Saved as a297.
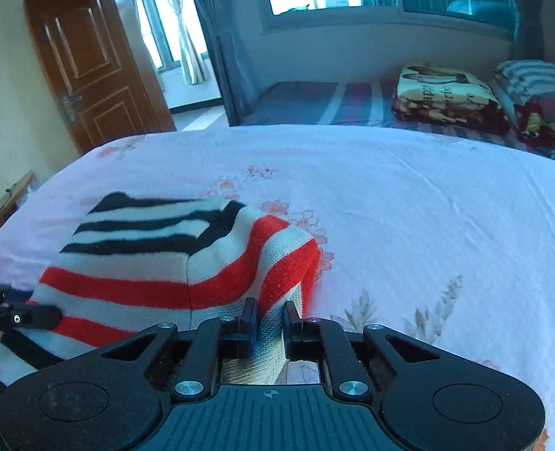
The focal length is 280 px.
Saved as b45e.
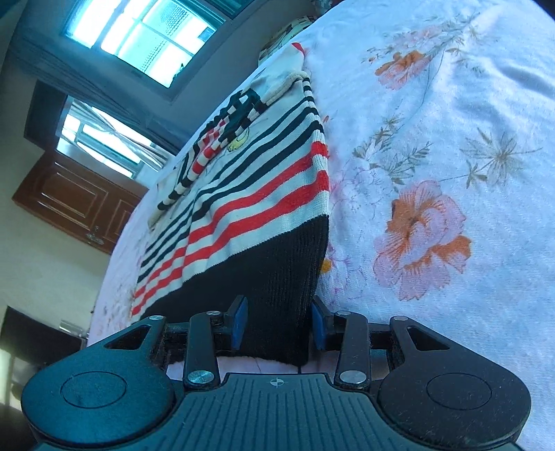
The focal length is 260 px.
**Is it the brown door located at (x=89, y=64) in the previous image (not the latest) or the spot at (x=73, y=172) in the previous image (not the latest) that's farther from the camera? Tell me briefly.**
That would be the brown door located at (x=89, y=64) in the previous image (not the latest).

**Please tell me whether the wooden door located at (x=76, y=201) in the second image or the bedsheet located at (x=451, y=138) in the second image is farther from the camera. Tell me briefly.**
The wooden door sits farther back.

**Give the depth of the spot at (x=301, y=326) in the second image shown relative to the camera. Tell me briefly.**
About 145 mm.

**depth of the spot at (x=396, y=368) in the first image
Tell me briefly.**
Its depth is about 60 mm.

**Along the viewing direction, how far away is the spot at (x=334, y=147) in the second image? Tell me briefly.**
Looks like 214 mm.

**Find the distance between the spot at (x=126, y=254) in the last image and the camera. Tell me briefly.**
Looks like 699 mm.

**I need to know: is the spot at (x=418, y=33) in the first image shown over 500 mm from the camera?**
yes

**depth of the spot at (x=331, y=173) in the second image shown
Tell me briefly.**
I'd estimate 203 mm.

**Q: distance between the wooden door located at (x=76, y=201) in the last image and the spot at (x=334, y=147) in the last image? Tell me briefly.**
Somewhere around 2700 mm.

